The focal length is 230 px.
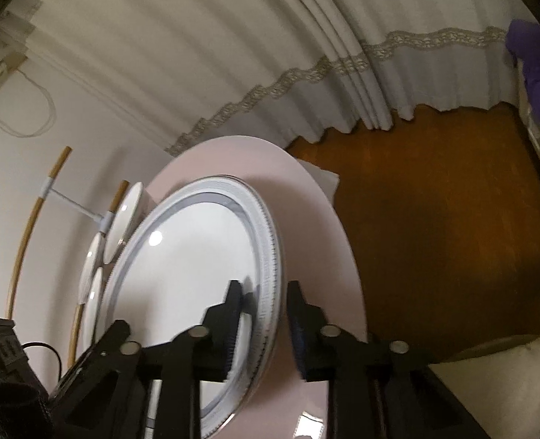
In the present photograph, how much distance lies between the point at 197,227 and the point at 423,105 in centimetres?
118.9

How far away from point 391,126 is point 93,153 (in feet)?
5.942

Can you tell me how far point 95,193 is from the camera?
1.216 metres

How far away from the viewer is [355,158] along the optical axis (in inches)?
39.13

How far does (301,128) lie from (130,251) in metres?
1.100

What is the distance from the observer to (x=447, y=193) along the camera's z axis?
2.182 feet

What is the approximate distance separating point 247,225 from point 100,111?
5.879 feet

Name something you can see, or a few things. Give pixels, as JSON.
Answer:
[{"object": "cushion", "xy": [491, 375]}]

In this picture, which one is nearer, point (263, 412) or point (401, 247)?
point (263, 412)

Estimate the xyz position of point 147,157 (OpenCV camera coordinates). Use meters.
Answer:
(-0.936, -0.487, 1.537)

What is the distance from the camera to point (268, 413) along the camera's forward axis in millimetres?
90

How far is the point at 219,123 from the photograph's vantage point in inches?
48.21

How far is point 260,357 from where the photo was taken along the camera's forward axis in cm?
8.2

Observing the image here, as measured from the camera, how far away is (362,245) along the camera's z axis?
2.640 feet

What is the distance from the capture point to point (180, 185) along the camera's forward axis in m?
0.305

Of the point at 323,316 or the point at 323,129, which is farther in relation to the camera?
the point at 323,129

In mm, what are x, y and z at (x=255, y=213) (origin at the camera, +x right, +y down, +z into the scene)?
(-8, -3, 126)

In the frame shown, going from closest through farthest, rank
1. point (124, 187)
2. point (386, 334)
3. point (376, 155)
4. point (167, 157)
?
point (386, 334), point (376, 155), point (124, 187), point (167, 157)
